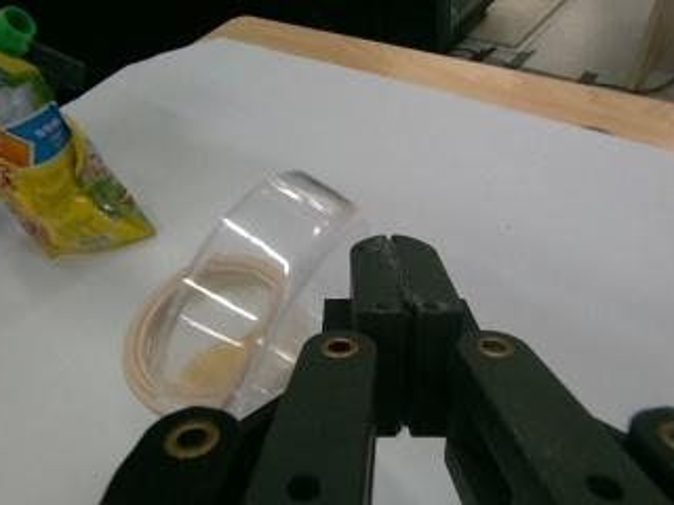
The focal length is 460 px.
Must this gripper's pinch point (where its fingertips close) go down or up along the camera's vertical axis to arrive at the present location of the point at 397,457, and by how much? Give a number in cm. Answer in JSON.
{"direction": "down", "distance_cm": 10.0}

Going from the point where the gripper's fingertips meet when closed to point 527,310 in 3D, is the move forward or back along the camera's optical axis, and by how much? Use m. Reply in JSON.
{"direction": "forward", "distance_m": 0.162}

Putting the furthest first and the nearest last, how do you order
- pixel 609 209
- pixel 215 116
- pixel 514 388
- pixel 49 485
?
pixel 215 116, pixel 609 209, pixel 49 485, pixel 514 388

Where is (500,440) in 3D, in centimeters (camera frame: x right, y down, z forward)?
(2.0, 2.3, 5.6)

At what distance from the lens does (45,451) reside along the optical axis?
28.1cm

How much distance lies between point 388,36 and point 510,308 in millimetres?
1489

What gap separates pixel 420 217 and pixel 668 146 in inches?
8.61

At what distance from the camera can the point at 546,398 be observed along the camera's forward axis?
0.193 feet

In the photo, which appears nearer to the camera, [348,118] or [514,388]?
[514,388]

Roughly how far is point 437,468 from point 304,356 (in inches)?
7.61

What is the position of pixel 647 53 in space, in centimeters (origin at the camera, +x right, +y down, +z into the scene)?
(93.0, -59.6, 132.6)

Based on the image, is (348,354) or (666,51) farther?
(666,51)

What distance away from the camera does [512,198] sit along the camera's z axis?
334 millimetres

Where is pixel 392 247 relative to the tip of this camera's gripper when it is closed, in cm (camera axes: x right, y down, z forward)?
(0.0, -0.8, -0.4)

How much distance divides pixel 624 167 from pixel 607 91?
0.135m

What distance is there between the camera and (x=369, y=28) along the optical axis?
1.529 metres

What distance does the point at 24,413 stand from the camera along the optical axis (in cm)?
30.2

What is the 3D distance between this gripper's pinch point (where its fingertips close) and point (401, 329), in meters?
0.033

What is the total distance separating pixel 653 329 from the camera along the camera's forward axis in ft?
0.822

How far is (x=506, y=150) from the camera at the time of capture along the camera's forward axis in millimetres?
368

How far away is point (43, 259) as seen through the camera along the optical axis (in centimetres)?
39.4

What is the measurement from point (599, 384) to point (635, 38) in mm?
1783

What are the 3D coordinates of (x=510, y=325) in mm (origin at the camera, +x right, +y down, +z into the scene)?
(104, 44, 271)

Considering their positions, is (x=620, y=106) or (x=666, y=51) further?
(x=666, y=51)

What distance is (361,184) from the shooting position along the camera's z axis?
0.377m

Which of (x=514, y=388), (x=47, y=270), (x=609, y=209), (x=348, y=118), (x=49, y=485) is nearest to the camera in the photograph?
(x=514, y=388)

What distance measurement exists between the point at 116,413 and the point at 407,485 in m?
0.183
